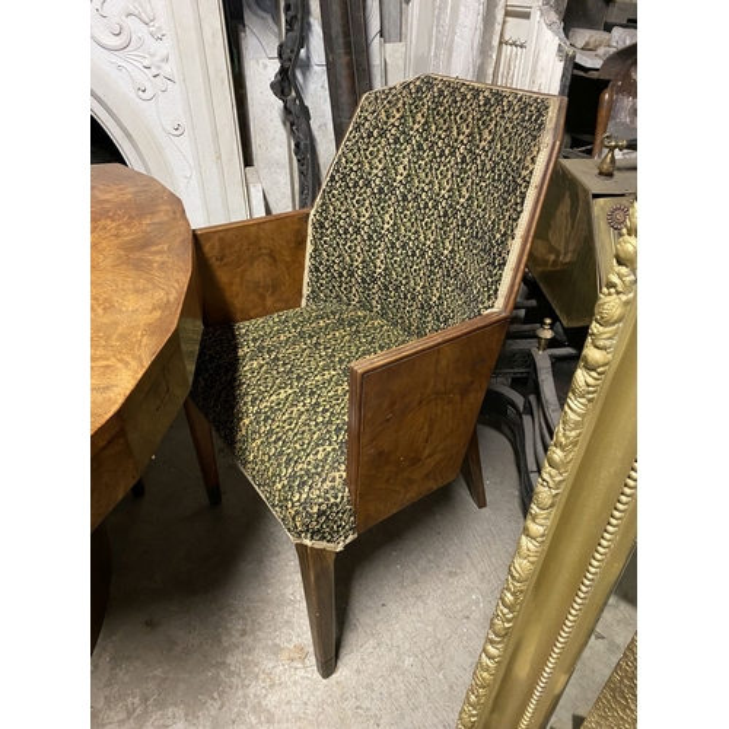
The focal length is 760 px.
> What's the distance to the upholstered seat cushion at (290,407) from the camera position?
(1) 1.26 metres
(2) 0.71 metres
1
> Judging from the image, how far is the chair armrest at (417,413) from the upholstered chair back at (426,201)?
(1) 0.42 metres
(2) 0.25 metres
1
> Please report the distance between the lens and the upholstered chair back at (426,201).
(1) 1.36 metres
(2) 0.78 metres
1
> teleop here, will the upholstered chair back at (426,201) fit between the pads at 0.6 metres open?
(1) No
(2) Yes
2
